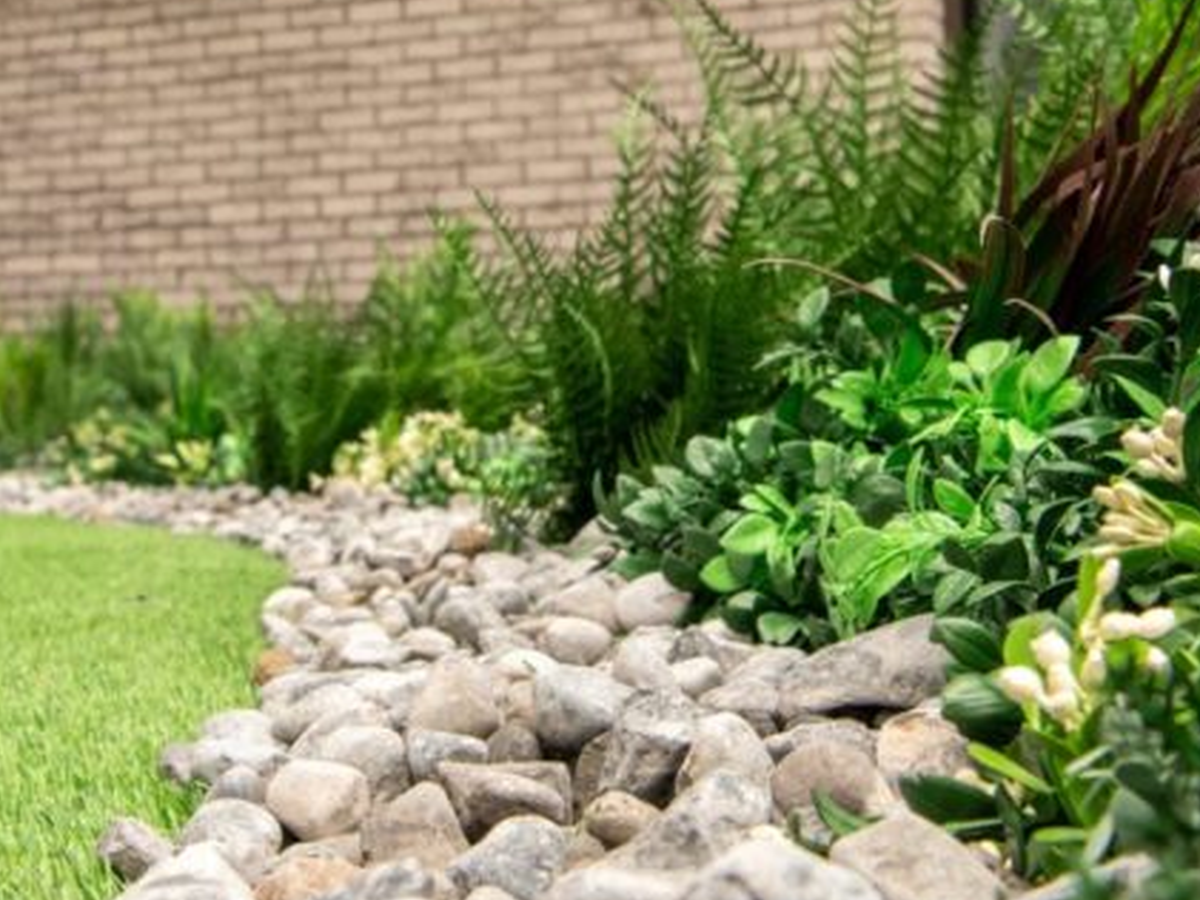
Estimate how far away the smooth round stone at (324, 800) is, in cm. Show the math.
Edge pixels: (263, 800), (371, 800)
Physical span: about 9.3 cm
Span in the image = 371 - 263 = 108 px
Focal length: about 1740 px
Depth = focal length * physical span / span in the image = 1740 * 9.3 / 108 = 149.8 cm
